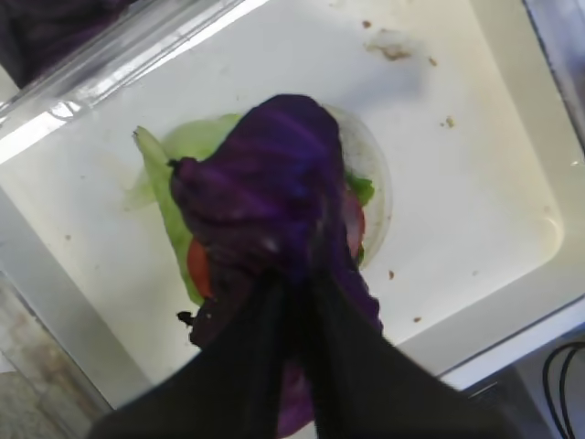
Distance of the cabbage at [266, 192] from the lens?
=> 11.5 centimetres
how about the surface at [564, 288], is it farther than 30 centimetres from the camera
=> no
What distance separates the surface at [406, 69] from the camera?
=> 21.3 centimetres
Depth-wise, which is further back, the surface at [171, 349] or the surface at [214, 259]?
=> the surface at [171, 349]
how far away is the surface at [564, 288] from the cabbage at [266, 192]
=> 19.3 centimetres
Can you measure the surface at [214, 259] to the surface at [171, 349]?
=> 13.6 centimetres
